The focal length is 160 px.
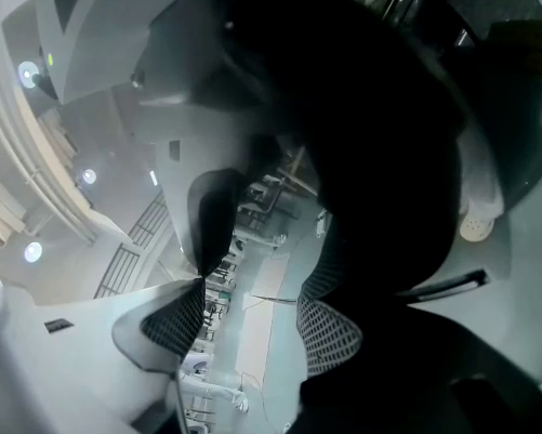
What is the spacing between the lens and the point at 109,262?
350.1 cm

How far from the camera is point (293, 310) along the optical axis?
134.7 cm

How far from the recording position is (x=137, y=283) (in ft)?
11.610

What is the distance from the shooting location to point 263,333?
5.402 feet

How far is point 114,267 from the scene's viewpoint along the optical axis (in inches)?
138.35
